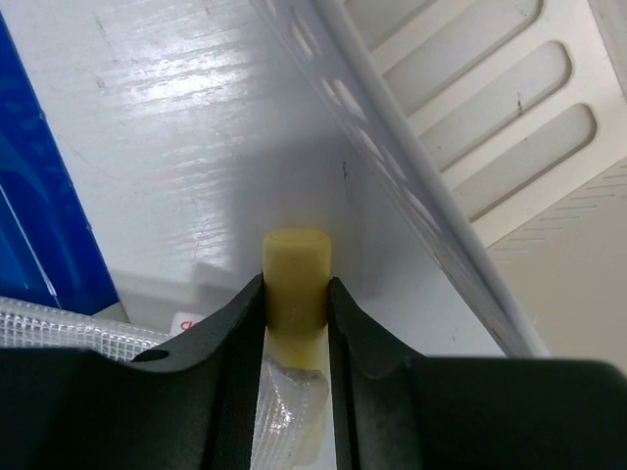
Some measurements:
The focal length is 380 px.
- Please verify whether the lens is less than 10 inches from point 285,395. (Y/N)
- Y
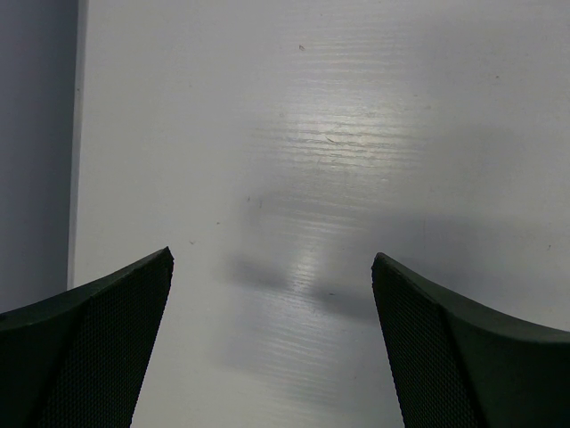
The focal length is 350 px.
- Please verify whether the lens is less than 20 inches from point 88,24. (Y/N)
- Y
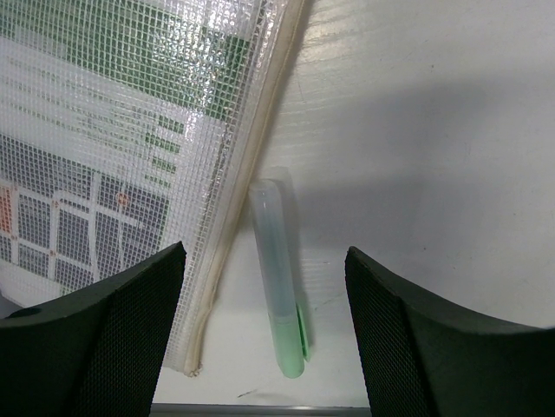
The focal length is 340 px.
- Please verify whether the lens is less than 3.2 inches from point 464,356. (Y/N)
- Y
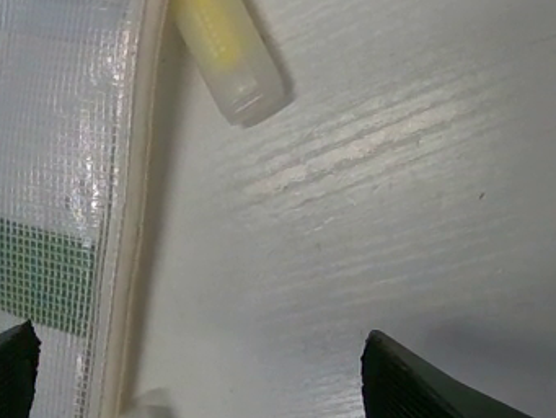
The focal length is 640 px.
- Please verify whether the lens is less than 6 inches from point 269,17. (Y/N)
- N
